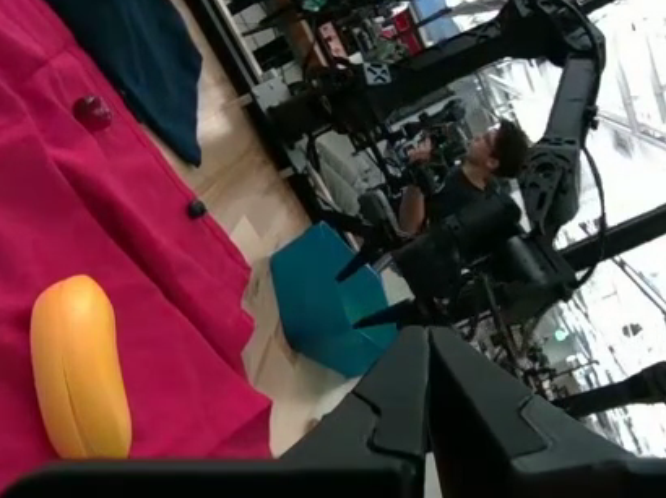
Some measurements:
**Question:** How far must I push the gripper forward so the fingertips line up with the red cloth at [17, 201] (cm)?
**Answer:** 15.5cm

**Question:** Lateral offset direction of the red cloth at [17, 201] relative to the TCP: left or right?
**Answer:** left

